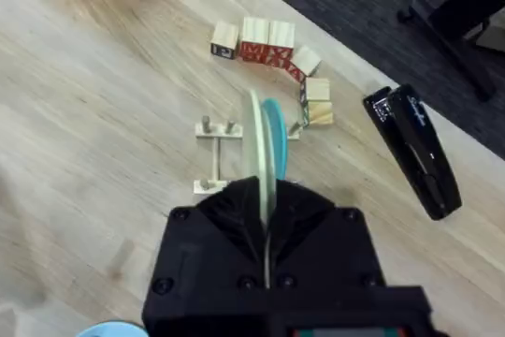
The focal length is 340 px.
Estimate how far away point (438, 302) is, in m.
0.434
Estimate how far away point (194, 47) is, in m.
0.433
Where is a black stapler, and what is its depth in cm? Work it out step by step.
Position in the image: (416, 149)
Edge pixels: (383, 88), (455, 209)
Size in the image = √((455 − 383)² + (209 − 88)²) = 141 px
Actual size ≈ 17.5 cm
Depth = focal length × actual size / size in the image = 340 × 17.5 / 141 = 42.2 cm
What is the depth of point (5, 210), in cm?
37.7
